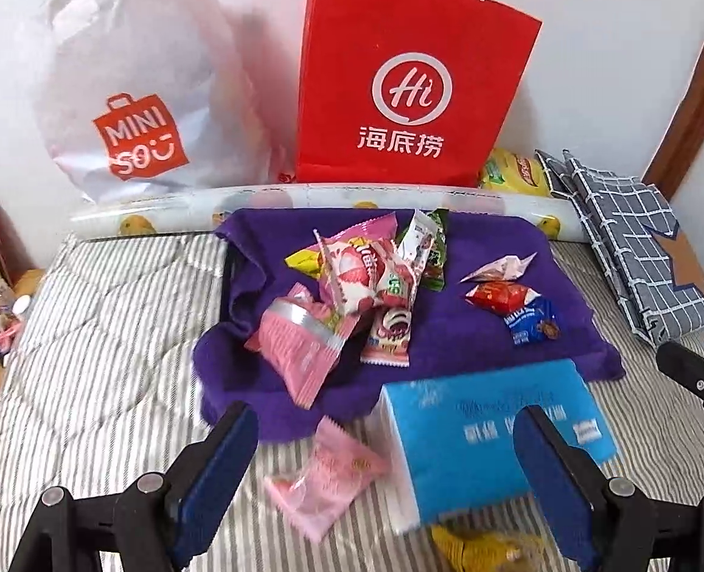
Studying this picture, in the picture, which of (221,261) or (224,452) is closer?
(224,452)

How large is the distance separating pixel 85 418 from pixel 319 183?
1.027 feet

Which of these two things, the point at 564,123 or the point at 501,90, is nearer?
the point at 501,90

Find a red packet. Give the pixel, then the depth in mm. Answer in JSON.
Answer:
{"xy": [501, 296], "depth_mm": 322}

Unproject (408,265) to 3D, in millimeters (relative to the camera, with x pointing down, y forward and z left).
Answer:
(-16, 276, -42)

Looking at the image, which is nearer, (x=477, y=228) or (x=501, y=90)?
(x=501, y=90)

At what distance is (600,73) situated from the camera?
1.396 feet

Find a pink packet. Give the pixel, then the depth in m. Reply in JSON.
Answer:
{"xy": [327, 473], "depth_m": 0.202}

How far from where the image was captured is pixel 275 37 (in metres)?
0.376

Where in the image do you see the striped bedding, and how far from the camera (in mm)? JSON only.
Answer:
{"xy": [105, 357], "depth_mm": 264}

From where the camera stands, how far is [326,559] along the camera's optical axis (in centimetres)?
18.4

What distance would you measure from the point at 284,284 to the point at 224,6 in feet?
1.129

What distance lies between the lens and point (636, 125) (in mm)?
491

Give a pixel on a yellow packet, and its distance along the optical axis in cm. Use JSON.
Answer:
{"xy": [491, 564], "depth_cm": 14.9}

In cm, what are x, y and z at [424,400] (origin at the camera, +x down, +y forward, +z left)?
(6.7, 21.0, -4.2)

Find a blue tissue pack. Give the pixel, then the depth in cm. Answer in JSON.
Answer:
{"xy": [494, 442], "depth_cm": 19.1}

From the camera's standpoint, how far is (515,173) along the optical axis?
0.489 m

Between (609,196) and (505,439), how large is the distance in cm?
47.0

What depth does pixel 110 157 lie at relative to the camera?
0.315 metres

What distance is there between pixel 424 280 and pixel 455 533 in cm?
23.0

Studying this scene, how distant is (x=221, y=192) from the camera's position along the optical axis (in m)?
0.358

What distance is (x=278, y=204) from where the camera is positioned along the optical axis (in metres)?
0.364
